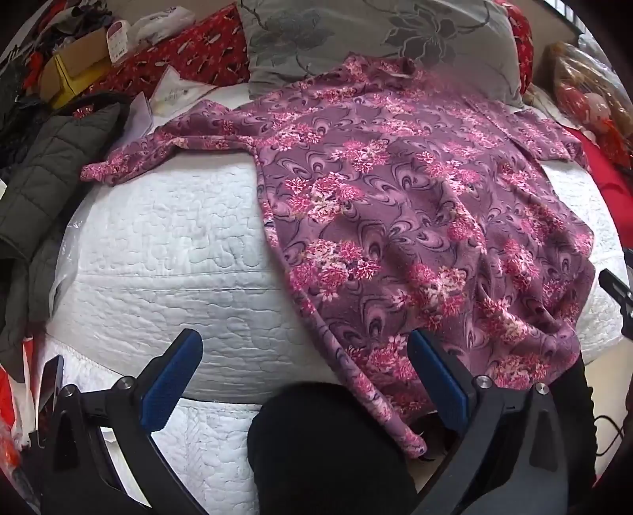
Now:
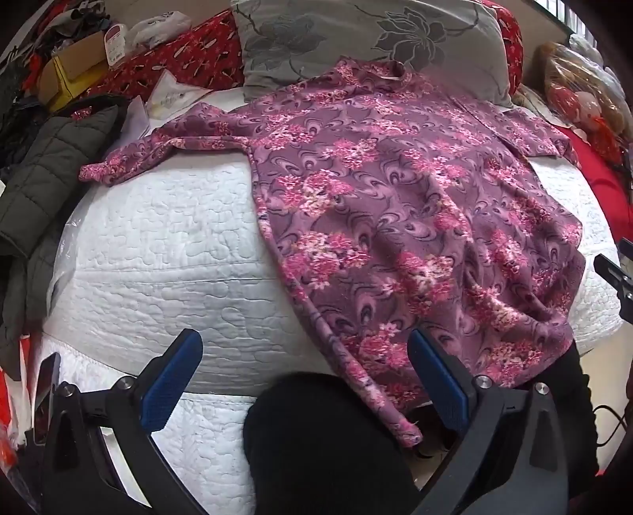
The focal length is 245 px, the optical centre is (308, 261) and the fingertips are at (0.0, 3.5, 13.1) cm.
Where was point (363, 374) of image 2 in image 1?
[370, 387]
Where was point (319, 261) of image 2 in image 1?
[327, 272]
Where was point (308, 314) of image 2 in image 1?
[316, 327]
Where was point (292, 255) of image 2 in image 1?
[299, 265]
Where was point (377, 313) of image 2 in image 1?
[386, 326]
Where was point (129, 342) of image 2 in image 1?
[132, 347]
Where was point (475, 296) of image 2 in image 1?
[486, 310]
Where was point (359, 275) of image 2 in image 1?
[369, 287]
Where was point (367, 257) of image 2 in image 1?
[378, 268]
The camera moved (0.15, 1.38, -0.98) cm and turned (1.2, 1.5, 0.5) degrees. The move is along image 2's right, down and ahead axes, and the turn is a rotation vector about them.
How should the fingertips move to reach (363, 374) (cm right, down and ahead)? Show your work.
In image 1: (370, 387)
Lens distortion: too large to triangulate
Depth by eye ≈ 16.2 cm
Right of the camera ≈ 4.0 cm
Down from the camera ≈ 8.2 cm
From the fingertips = (right, down, depth) - fingertips = (4.0, 8.2, 16.2) - (0.0, 3.5, 13.1) = (4.0, 4.7, 3.1) cm
Is that point where the fingertips would close? no
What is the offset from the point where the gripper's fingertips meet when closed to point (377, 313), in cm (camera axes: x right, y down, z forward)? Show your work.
In image 1: (386, 326)
Lens distortion: too large to triangulate
Depth by eye ≈ 18.8 cm
Right of the camera ≈ 5.5 cm
Down from the camera ≈ 4.1 cm
From the fingertips = (right, down, depth) - fingertips = (5.5, 4.1, 18.8) - (0.0, 3.5, 13.1) = (5.5, 0.6, 5.7) cm
Is that point where the fingertips would close? no
